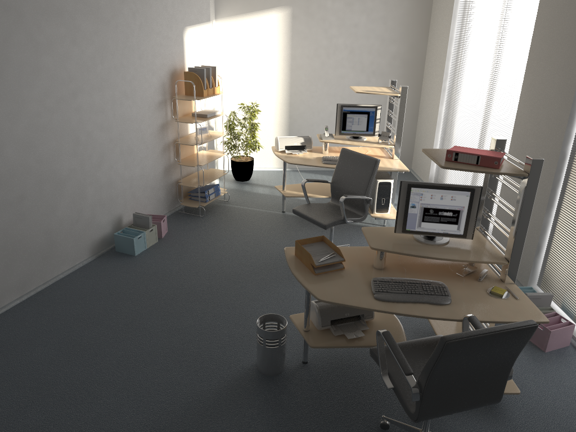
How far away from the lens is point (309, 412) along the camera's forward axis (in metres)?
3.13

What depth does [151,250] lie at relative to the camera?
16.7 feet

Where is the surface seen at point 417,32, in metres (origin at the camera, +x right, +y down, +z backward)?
(1.83, -2.59, -7.05)

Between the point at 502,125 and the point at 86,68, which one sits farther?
the point at 502,125

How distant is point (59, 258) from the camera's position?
4524mm

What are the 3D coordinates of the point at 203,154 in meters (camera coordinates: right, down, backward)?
(-1.03, -0.76, -6.13)

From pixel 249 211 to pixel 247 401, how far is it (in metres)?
3.18

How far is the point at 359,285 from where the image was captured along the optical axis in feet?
10.3

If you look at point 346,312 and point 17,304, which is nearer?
point 346,312

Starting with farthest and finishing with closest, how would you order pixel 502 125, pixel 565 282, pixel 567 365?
pixel 502 125, pixel 565 282, pixel 567 365

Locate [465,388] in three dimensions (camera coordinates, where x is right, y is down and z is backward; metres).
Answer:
(0.86, 0.84, -2.43)

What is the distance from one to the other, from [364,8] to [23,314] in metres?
5.62

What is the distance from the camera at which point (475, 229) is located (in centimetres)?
362

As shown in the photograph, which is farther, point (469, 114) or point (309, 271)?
point (469, 114)

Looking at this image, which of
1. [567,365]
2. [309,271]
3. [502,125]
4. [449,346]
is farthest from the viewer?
[502,125]

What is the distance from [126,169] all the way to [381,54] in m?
4.03

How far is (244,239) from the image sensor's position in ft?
17.7

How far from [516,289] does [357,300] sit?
1.04 metres

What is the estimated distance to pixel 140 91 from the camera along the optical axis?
5.13 metres

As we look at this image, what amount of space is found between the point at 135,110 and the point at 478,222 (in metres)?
3.50

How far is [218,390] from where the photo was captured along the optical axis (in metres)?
3.29

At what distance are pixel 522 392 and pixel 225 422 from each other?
6.47 ft

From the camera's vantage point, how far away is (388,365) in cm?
274
